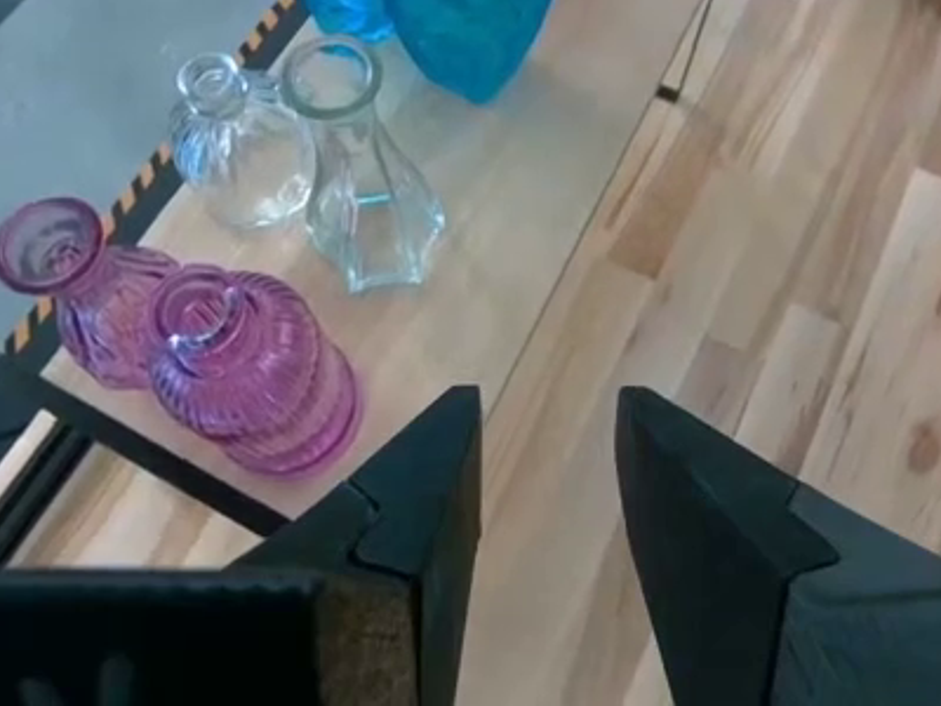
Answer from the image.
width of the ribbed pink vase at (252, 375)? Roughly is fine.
5 centimeters
